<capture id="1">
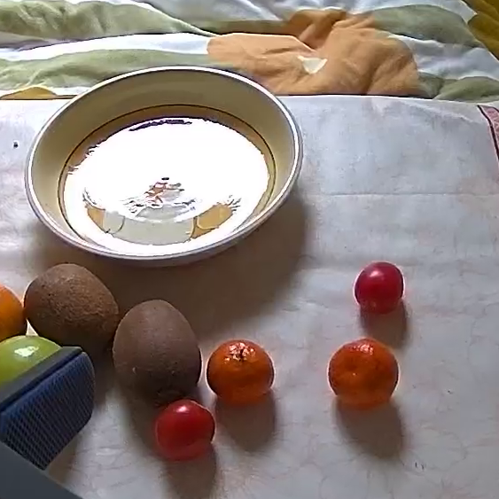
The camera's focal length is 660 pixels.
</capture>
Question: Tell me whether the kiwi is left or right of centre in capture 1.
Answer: left

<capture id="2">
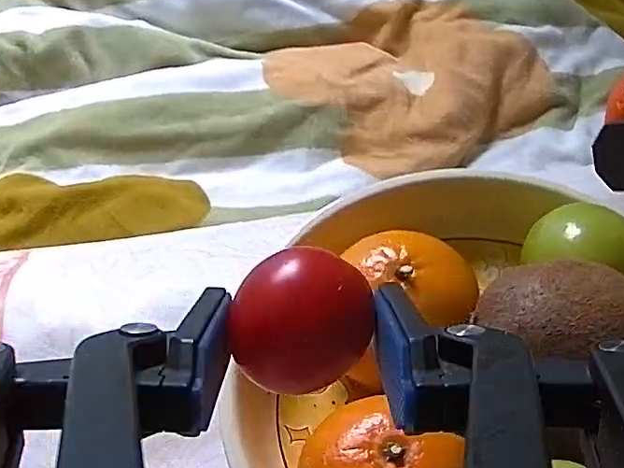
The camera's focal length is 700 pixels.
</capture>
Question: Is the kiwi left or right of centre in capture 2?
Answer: right

